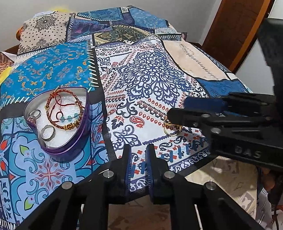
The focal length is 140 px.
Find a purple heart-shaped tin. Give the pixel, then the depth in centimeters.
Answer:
[66, 146], 12.6 centimeters

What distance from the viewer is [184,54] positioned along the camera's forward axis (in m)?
0.33

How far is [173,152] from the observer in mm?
131

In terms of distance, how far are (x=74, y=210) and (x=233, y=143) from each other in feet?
0.34

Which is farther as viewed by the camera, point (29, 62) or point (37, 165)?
point (29, 62)

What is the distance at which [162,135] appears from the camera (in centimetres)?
14.9

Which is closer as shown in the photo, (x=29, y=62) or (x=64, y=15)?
(x=29, y=62)

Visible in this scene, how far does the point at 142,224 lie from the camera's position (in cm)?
8.7

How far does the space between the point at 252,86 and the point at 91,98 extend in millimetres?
1283

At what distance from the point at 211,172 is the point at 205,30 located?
7.779 feet

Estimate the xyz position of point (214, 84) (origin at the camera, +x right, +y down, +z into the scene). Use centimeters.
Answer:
(15.6, -6.5, 25.3)

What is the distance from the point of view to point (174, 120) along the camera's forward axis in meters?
0.15

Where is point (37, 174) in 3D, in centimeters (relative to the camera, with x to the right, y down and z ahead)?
(-13.0, 7.5, 12.0)

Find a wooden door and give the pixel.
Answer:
[241, 13]

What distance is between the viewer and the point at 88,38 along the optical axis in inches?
14.25

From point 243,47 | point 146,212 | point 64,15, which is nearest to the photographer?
point 146,212

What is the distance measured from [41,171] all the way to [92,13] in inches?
29.07

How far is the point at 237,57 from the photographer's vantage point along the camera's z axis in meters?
0.93

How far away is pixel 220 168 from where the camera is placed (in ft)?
0.37
